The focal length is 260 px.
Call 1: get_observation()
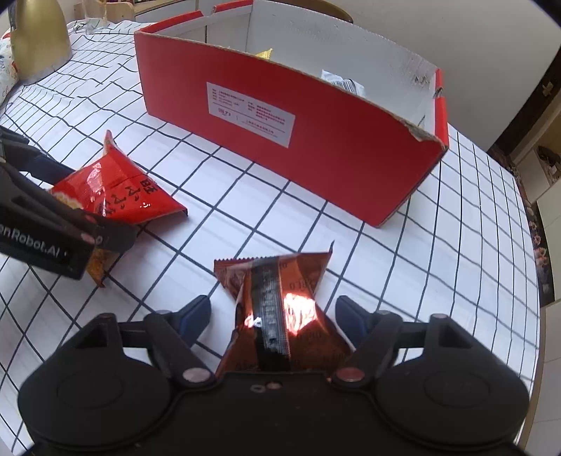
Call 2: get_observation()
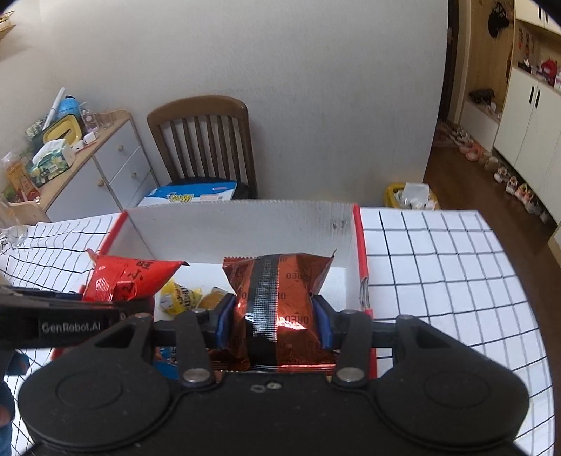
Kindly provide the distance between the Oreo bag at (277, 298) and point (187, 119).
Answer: 101.1 centimetres
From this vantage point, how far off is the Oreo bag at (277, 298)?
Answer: 11.5 centimetres
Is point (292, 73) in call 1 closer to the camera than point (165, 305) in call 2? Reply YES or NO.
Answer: YES
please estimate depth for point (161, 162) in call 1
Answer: 22.1 centimetres
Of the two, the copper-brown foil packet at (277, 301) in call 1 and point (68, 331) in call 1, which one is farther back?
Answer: Point (68, 331) in call 1
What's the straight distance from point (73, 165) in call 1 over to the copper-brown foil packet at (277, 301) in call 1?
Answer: 25.5 centimetres
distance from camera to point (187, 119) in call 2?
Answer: 92.0 centimetres
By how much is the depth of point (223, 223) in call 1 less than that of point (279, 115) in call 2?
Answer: 72.0 centimetres
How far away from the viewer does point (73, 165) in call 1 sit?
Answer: 20.6 centimetres
